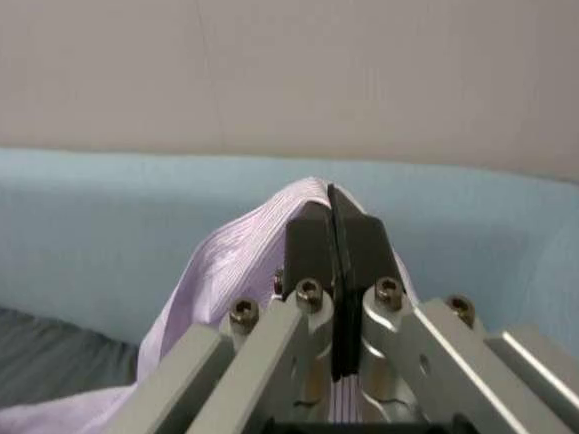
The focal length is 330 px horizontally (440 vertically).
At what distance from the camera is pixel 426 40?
0.47m

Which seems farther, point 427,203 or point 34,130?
point 34,130

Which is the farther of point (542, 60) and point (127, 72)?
point (127, 72)

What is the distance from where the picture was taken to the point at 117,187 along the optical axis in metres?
0.69

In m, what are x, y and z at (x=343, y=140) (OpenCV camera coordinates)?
(0.095, -0.101, 0.571)

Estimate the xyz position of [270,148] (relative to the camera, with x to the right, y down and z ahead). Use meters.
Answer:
(-0.036, -0.098, 0.621)

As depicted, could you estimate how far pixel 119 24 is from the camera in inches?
23.79

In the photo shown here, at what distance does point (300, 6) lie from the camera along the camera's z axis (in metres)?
0.50

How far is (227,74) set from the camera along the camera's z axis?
58.5 cm

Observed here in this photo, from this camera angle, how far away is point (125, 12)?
1.939ft

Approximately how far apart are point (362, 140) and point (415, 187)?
0.11m

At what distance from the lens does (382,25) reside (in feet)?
1.58

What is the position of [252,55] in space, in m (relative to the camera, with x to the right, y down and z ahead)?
(-0.063, -0.207, 0.557)

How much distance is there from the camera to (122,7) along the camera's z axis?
1.931 ft

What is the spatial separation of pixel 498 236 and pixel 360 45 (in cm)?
30.1

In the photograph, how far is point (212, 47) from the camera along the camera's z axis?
1.876ft

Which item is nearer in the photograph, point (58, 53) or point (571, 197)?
point (571, 197)

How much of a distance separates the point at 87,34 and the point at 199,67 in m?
0.24

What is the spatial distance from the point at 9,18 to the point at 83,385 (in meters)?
0.58

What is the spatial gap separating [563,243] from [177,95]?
2.163 ft

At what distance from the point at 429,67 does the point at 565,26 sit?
169 millimetres
